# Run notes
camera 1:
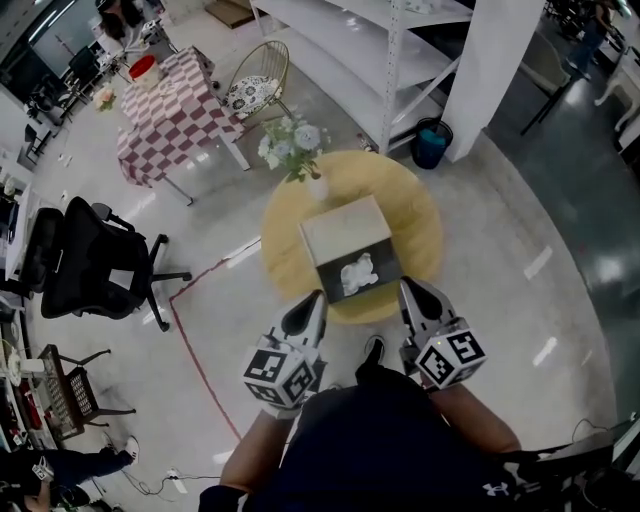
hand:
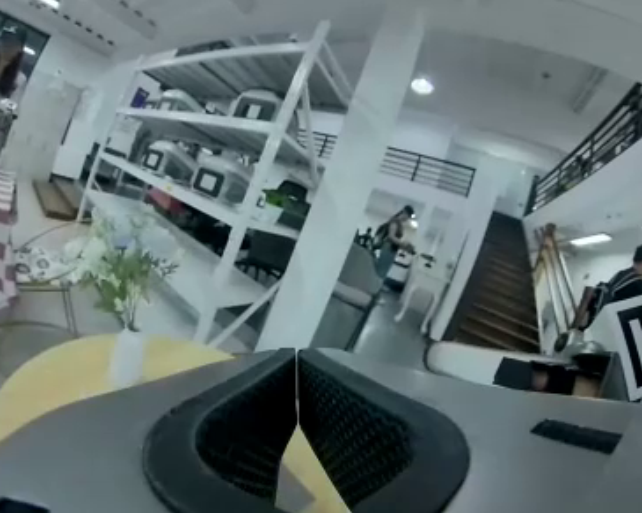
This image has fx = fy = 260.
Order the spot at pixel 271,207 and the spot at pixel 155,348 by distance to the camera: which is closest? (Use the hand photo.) spot at pixel 155,348
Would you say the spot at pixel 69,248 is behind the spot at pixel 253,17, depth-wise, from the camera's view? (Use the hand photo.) nope
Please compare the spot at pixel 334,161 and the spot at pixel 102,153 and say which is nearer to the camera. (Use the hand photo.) spot at pixel 334,161
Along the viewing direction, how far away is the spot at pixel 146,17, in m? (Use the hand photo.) 2.21
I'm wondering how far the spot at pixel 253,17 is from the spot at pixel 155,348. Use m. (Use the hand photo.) 2.84
